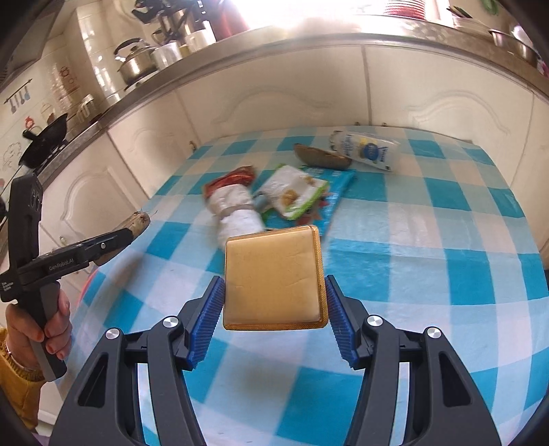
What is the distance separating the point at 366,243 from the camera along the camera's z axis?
0.582 ft

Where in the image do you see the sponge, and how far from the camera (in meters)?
[272,280], 0.114 meters

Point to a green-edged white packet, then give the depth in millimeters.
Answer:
(294, 190), 204 millimeters

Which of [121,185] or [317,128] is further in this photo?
[121,185]

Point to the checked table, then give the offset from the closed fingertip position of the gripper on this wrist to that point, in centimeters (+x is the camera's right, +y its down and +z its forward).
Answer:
(428, 240), offset (14.2, -2.4, 3.1)

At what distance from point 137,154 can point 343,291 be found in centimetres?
76.1

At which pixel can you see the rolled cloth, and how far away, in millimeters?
(238,213), 194 millimeters

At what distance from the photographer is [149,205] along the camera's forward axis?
323 millimetres

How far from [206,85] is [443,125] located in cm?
48.7

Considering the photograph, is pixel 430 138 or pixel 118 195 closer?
pixel 430 138

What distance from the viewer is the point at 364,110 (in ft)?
1.053

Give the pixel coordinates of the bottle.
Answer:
[365, 149]

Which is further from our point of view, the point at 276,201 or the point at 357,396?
the point at 276,201

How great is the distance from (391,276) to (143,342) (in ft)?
0.558

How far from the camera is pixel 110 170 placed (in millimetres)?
591

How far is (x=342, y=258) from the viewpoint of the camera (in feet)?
0.570

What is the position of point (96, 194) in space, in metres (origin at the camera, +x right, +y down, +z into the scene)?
(-0.645, -0.118, 0.552)

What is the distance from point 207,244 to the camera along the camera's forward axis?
0.730 feet

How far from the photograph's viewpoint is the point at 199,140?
48.7 cm

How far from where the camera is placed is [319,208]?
0.654 feet

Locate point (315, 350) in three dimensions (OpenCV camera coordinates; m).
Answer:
(0.027, 0.085, 0.127)

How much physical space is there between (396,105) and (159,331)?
0.429 metres
